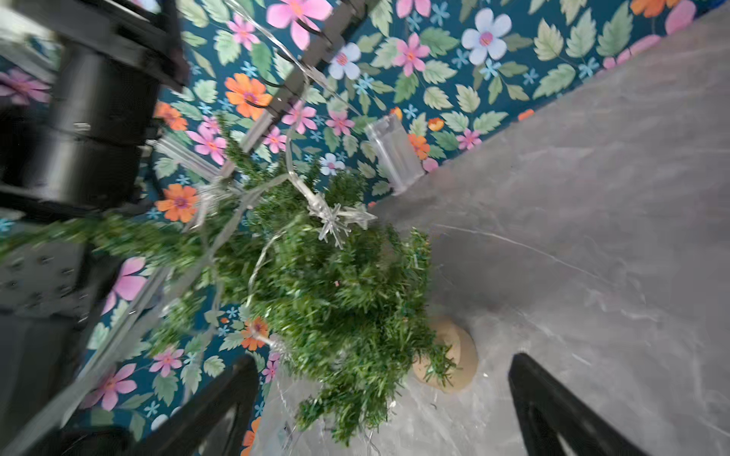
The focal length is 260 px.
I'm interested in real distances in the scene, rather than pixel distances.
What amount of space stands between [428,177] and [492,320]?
40.8cm

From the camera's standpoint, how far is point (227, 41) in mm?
557

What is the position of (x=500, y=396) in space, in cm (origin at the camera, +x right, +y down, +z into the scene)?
(16.5, 21.9, 34.2)

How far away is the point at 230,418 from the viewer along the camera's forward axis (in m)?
0.087

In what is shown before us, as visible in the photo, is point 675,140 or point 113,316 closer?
point 675,140

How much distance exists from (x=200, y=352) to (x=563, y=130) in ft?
3.344

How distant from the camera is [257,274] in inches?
8.69

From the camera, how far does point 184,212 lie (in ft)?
2.606

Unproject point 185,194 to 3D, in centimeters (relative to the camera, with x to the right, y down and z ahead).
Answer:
(-61.1, -8.2, 81.2)

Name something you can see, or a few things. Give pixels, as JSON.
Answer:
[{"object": "clear box", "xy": [392, 156]}, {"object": "star light", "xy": [335, 220]}, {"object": "string light", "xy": [257, 268]}]

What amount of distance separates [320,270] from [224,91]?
64.2cm

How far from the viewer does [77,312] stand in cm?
18.7

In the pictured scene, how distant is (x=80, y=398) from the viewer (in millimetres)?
533

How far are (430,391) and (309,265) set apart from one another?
0.320 m

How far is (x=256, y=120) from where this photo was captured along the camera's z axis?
69.2 cm

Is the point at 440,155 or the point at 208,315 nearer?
the point at 440,155

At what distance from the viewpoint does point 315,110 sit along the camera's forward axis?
66.4 cm

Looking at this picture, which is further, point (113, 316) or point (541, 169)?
point (113, 316)
